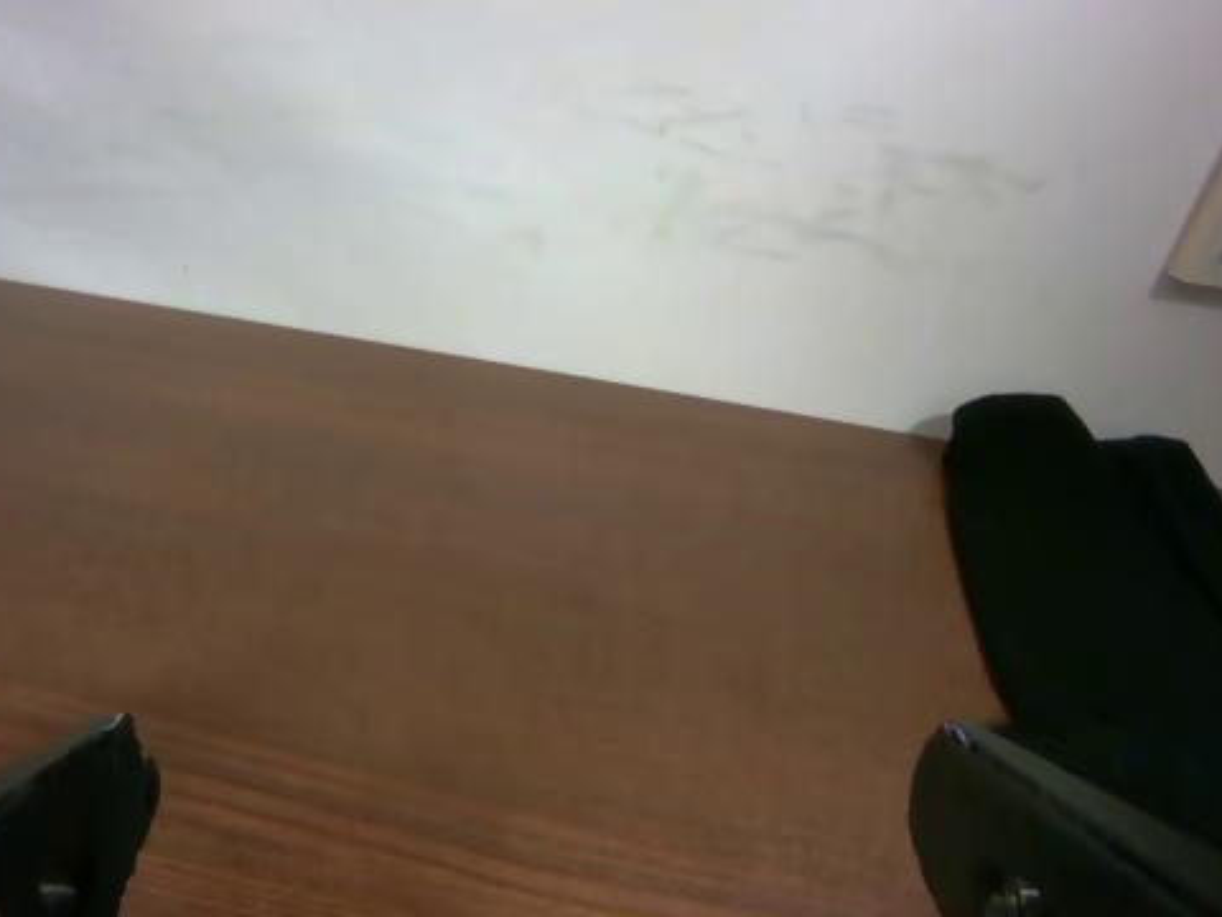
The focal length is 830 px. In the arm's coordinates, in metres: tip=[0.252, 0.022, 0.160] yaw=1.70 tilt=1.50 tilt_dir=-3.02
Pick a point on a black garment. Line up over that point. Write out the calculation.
Black garment: pixel (1123, 612)
Spot straight below the gripper: below the image
Offset right in the image: about 0.321 m
Offset up in the image: about 0.266 m
Image right, in the arm's axes = (cos(yaw), sin(yaw)) = (cos(1.70), sin(1.70)) = (-0.129, 0.992)
Image up, in the arm's axes = (-sin(yaw), cos(yaw)) = (-0.992, -0.129)
Move = offset right * image right + offset up * image up = 0.321 * (-0.129, 0.992) + 0.266 * (-0.992, -0.129) = (-0.305, 0.284) m
New position = tip + move = (0.252, 0.022) + (-0.305, 0.284) = (-0.053, 0.306) m
Distance to move = sqrt((-0.305)^2 + 0.284^2) = 0.417 m
Lined up before moving (within 0.02 m)? 0.417 >= 0.02, so no
